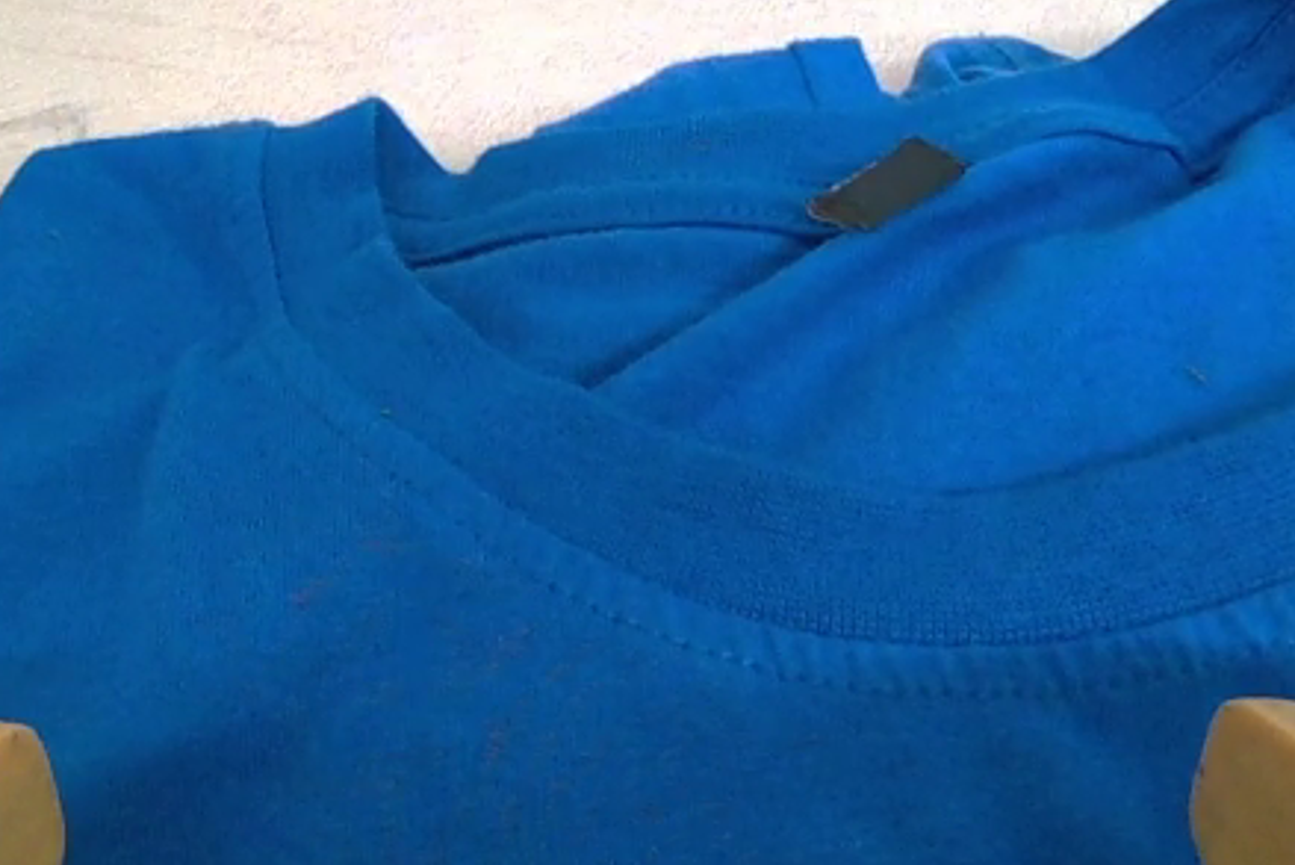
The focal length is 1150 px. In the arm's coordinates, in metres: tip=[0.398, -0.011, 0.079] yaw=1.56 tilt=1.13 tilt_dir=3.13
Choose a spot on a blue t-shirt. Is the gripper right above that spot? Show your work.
Blue t-shirt: at (573, 600)
Spot straight below the gripper: (613, 803)
Offset right in the image ≈ -0.004 m
Offset up in the image ≈ 0.017 m
Image right, in the arm's axes = (cos(yaw), sin(yaw)) = (cos(1.56), sin(1.56)) = (0.011, 1.000)
Image up, in the arm's axes = (-sin(yaw), cos(yaw)) = (-1.000, 0.011)
Move = offset right × image right + offset up × image up = -0.004 × (0.011, 1.000) + 0.017 × (-1.000, 0.011) = (-0.017, -0.004) m
New position = tip + move = (0.398, -0.011) + (-0.017, -0.004) = (0.381, -0.015) m
Length of the move = √((-0.017)² + (-0.004)²) = 0.017 m
Lined up (within 0.02 m)? 0.017 < 0.02, so yes
